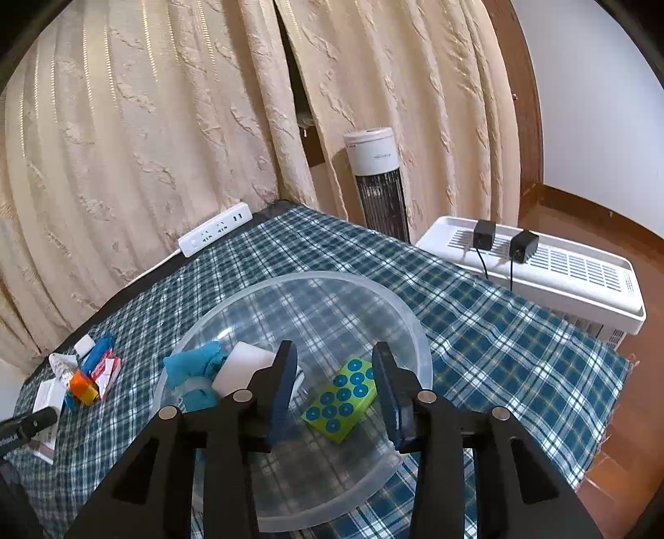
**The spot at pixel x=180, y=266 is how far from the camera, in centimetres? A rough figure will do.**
48

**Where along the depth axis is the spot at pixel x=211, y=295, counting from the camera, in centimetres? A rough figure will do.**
34

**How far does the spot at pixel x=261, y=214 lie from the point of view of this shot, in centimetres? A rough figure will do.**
58

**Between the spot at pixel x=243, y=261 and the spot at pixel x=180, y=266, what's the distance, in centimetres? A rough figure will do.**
20

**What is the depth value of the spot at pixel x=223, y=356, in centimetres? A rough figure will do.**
19

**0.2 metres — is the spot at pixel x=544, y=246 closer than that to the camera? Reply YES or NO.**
NO

